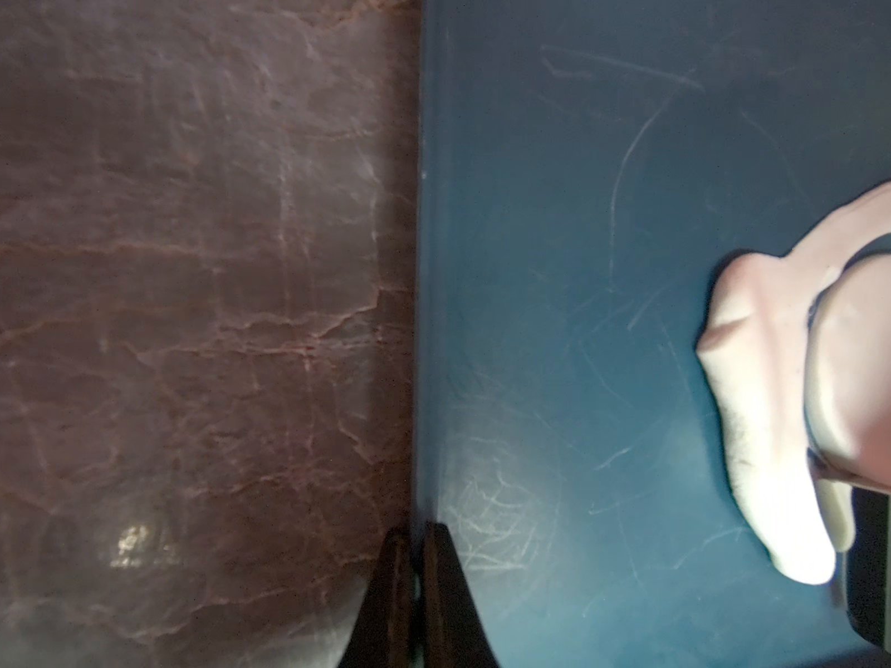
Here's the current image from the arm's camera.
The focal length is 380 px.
Sideways and up-down adjustment to point the claw at the soft white irregular dough at (753, 342)? Roughly is fine.
Right 0.09 metres; up 0.04 metres.
What's the approach distance from the fingertips to the soft white irregular dough at (753, 342)? Roughly is fine.
0.03 metres.
